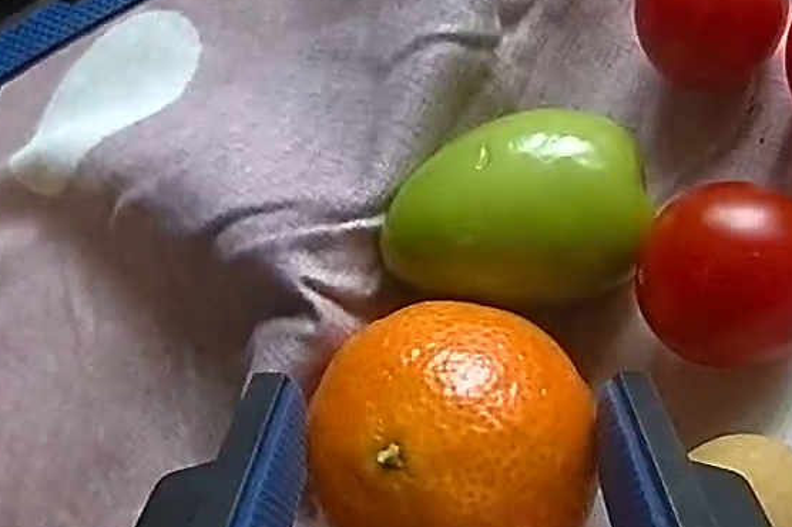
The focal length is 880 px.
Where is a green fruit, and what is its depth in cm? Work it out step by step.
Position in the image: (524, 211)
Edge pixels: (389, 208), (653, 208)
Size in the image = 653 − 389 = 264 px
Physical size ≈ 4.2 cm
Distance from the camera = focal length × physical size / size in the image = 880 × 4.2 / 264 = 14.0 cm
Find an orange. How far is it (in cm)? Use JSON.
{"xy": [453, 416], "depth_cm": 11.3}
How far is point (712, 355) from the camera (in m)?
0.12
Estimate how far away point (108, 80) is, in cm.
24.6
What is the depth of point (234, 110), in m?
0.19
